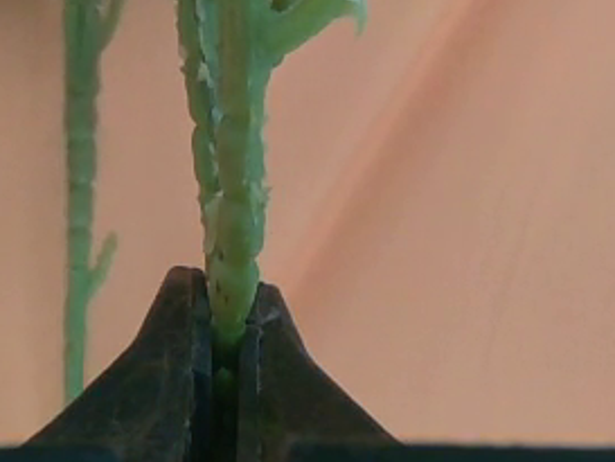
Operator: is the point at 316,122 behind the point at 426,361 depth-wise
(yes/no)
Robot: No
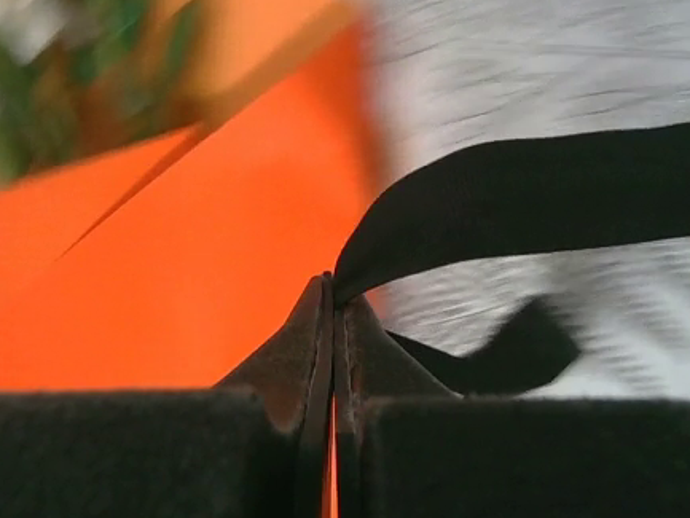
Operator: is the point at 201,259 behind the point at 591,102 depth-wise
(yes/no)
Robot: Yes
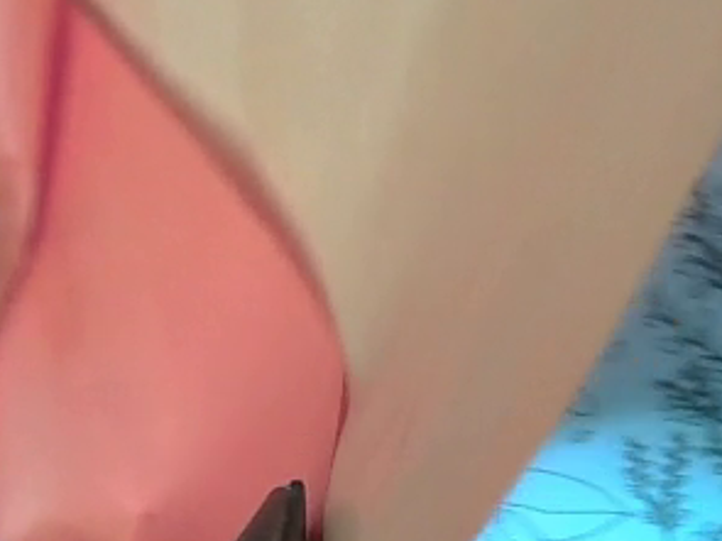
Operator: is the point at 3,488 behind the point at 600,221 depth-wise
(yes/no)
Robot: Yes
